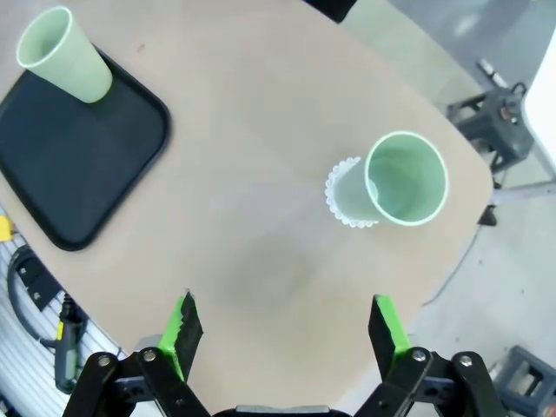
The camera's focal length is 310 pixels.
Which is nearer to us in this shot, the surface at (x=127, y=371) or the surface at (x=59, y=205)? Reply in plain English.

The surface at (x=127, y=371).

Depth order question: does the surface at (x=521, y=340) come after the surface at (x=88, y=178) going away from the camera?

yes

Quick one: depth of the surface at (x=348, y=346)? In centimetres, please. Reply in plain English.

Its depth is about 42cm.

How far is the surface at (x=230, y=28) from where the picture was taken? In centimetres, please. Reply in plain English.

About 42cm from the camera.

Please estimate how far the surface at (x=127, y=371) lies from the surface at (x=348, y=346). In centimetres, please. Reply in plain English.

roughly 39cm

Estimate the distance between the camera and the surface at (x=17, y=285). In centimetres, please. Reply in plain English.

Roughly 51cm from the viewpoint.

